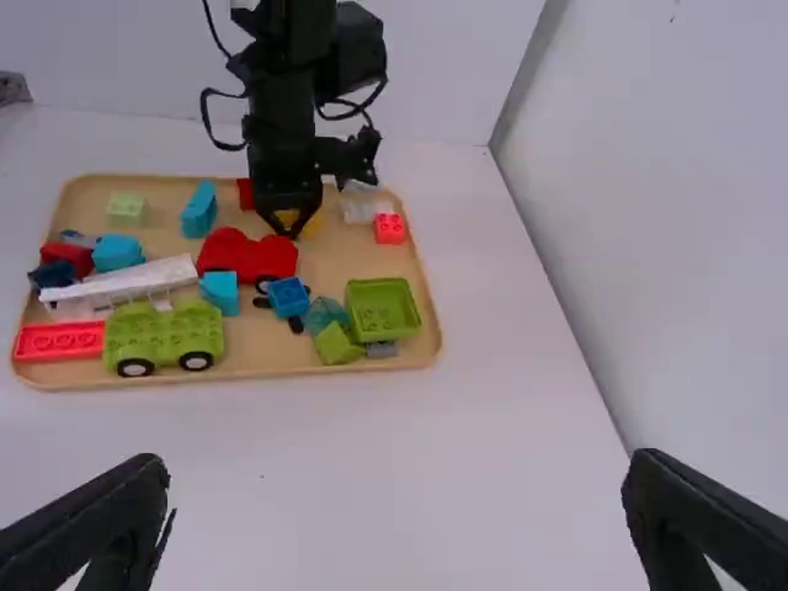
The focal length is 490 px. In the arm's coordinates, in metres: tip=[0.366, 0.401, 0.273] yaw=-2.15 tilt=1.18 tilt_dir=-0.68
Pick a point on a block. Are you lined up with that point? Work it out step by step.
Block: at (217, 283)
Going straight down, the gripper lands: below the image
Offset right in the image ≈ -0.111 m
Offset up in the image ≈ 0.272 m
Image right, in the arm's axes = (cos(yaw), sin(yaw)) = (cos(-2.15), sin(-2.15)) = (-0.547, -0.837)
Image up, in the arm's axes = (-sin(yaw), cos(yaw)) = (0.837, -0.547)
Move = offset right × image right + offset up × image up = -0.111 × (-0.547, -0.837) + 0.272 × (0.837, -0.547) = (0.288, -0.056) m
Target = tip + move = (0.366, 0.401) + (0.288, -0.056) = (0.654, 0.345) m
Length of the move = √(0.288² + (-0.056)²) = 0.293 m
Lined up (within 0.02 m)? 0.293 ≥ 0.02, so no
